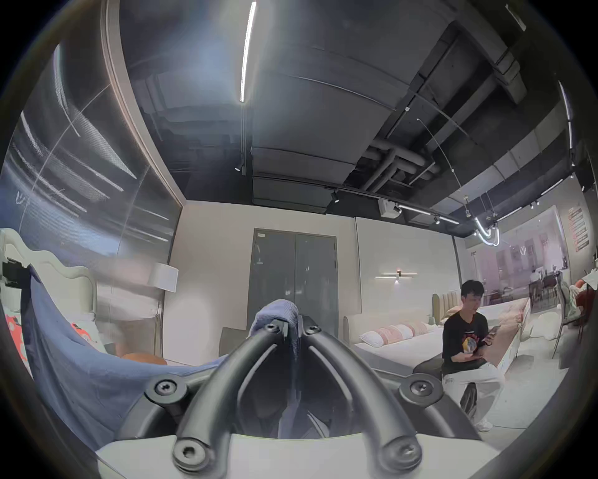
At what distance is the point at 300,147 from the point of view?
6.023 feet

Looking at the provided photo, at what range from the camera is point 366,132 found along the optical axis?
61.30 inches

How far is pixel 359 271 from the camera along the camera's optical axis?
3.022 metres

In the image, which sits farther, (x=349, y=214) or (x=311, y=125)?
(x=349, y=214)

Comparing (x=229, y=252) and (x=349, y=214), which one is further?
(x=349, y=214)

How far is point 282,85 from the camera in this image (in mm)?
1111

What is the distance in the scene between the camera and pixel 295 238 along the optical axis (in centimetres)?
297.4

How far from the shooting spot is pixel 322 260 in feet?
9.669

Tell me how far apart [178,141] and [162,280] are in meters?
2.563

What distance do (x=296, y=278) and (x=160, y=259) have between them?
7.033ft

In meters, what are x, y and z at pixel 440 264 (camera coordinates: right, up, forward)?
(3.591, -0.603, 3.544)

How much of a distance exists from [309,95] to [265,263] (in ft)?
7.571

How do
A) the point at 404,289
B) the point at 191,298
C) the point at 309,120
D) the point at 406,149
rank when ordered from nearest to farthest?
1. the point at 309,120
2. the point at 191,298
3. the point at 406,149
4. the point at 404,289

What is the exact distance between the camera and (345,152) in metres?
1.866

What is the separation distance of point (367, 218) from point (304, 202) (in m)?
1.414

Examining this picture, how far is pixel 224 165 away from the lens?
3.174m

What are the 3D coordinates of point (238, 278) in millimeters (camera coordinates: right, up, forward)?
(-919, -567, 2545)

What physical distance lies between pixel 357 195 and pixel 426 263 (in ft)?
7.515

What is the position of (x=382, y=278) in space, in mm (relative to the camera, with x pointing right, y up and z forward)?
(1563, -722, 3049)

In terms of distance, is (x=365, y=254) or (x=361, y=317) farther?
(x=365, y=254)

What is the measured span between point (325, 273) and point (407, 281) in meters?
1.857

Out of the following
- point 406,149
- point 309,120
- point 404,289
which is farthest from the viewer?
point 404,289

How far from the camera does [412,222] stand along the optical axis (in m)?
3.770
